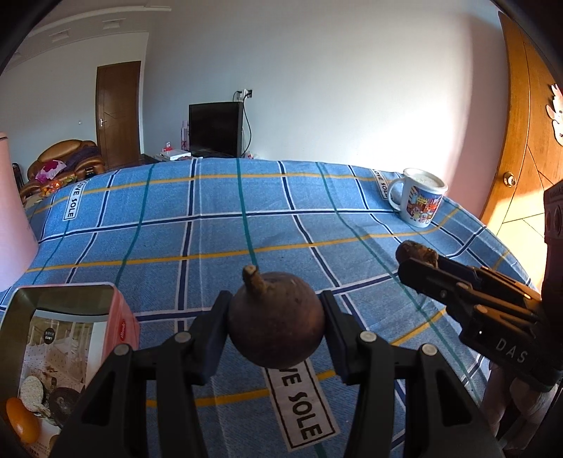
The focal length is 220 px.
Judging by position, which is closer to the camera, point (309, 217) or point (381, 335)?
point (381, 335)

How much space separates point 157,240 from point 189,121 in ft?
6.56

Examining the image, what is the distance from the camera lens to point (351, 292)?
0.686 ft

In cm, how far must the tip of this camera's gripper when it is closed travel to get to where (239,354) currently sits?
5.9

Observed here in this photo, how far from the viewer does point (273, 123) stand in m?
1.36

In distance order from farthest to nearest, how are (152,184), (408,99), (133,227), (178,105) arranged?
(178,105) > (408,99) > (152,184) > (133,227)

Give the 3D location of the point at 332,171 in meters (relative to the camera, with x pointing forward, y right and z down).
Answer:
(0.398, 0.113, -0.138)

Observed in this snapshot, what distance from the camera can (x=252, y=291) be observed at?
0.284ft

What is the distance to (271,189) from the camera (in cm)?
34.8

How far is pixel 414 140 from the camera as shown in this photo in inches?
32.50

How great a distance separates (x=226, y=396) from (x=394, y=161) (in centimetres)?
118.4

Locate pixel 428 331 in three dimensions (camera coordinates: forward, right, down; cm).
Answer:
(16.2, 15.4, 9.1)

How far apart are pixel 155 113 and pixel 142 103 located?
0.85 m

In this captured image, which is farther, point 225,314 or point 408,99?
point 408,99

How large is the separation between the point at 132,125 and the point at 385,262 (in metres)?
4.53

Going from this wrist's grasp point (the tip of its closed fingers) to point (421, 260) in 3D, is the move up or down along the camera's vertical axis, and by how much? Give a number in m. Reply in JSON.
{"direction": "up", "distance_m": 0.021}

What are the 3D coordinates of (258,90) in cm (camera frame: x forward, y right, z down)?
(131.1, -12.3, -111.8)

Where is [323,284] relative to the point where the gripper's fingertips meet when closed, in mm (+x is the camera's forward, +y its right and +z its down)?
(87, 50, 10)

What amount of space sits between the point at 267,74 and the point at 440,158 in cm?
124.6

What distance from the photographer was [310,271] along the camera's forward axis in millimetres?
233

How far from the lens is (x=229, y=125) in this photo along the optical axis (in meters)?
1.42

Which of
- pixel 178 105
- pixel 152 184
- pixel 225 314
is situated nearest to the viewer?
pixel 225 314

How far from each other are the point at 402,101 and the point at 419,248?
1.09 m

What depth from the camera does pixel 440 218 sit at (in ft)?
1.19

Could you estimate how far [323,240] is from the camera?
28.4 centimetres

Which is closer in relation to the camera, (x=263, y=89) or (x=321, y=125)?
(x=321, y=125)

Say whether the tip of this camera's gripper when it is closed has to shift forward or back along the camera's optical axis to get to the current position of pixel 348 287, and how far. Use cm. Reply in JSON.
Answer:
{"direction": "forward", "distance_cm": 8.4}
